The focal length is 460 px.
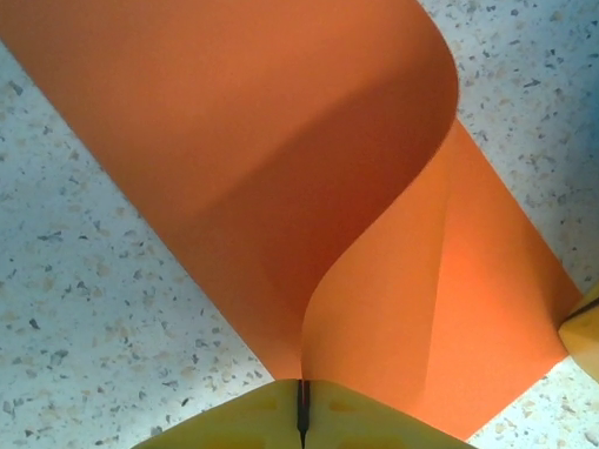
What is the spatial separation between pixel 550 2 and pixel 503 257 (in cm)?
8.2

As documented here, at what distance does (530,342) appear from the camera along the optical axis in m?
0.147

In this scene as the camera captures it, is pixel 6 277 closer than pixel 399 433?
No

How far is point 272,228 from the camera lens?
139mm

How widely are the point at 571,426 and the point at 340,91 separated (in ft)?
0.437

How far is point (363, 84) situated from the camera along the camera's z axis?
0.461 ft

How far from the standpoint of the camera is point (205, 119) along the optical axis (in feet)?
0.447

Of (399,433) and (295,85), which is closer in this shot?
(399,433)

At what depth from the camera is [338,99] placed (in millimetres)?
140

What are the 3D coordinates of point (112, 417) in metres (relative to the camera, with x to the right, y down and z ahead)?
(-0.056, 0.058, 0.136)

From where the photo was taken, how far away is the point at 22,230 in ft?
0.434

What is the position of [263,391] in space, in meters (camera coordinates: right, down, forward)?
(-0.007, 0.030, 0.082)

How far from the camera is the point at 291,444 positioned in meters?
0.065

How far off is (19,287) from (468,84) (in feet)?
0.489

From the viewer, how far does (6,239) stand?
13.2cm

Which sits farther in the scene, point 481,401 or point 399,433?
point 481,401

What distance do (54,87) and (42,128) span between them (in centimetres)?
1.2

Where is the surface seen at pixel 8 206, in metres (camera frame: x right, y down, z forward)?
(-0.084, -0.005, 0.132)

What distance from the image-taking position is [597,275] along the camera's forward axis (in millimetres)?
149

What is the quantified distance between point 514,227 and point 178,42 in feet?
0.387

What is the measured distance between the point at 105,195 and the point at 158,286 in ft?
0.101
